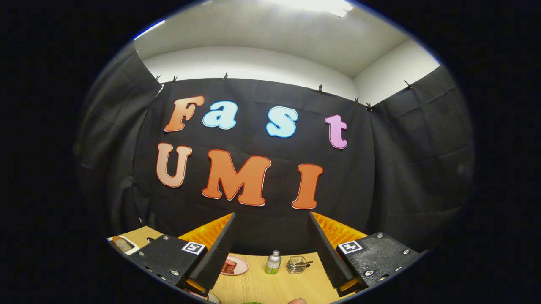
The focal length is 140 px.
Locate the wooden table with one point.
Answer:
(270, 285)

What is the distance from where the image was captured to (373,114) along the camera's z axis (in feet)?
3.822

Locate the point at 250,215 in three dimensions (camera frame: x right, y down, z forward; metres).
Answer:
(-0.133, 0.367, 0.695)

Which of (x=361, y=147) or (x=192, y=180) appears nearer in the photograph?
(x=192, y=180)

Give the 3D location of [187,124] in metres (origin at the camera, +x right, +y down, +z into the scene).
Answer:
(-0.598, -0.260, 0.804)

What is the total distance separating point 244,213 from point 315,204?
0.415 meters

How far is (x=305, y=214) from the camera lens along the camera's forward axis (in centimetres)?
74.4

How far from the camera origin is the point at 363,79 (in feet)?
5.920

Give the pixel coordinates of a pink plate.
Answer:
(243, 267)

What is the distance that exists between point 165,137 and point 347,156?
1.322 meters

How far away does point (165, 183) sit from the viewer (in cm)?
67.6

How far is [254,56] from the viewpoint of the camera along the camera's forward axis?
1687mm

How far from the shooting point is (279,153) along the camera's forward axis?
816 mm

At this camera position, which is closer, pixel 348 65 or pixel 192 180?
pixel 192 180

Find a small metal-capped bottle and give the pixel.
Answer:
(273, 262)

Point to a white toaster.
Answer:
(132, 249)

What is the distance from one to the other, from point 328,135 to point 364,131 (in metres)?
0.475

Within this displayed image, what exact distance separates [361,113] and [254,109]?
1.036m

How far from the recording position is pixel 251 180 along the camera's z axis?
740 millimetres

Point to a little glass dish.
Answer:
(297, 264)

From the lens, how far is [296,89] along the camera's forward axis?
1.044 meters

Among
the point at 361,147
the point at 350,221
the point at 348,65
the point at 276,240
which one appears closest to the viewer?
the point at 276,240
